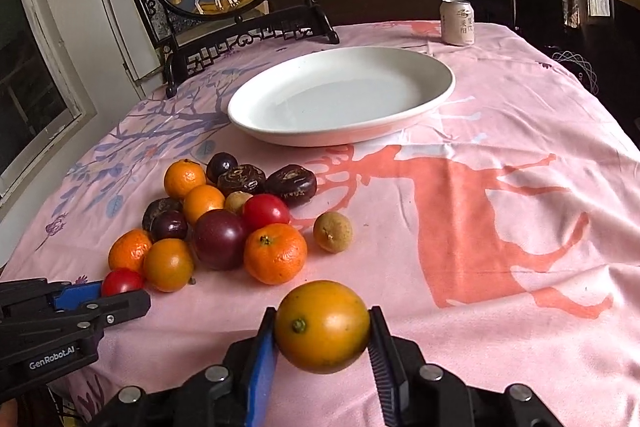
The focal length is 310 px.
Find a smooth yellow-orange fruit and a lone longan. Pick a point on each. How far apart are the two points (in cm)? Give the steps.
Smooth yellow-orange fruit: pixel (322, 326), depth: about 9.6 cm
Lone longan: pixel (332, 231), depth: about 18.1 cm
Offset across the image: about 3.3 cm
Depth offset = 18.1 - 9.6 = 8.5 cm
Total distance = sqrt(offset across the image^2 + depth offset^2) = sqrt(3.3^2 + 8.5^2) = 9.1 cm
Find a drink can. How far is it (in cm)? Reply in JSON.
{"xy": [457, 22], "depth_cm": 40.1}
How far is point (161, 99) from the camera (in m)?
0.559
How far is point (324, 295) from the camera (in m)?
0.103
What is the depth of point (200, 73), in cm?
58.6
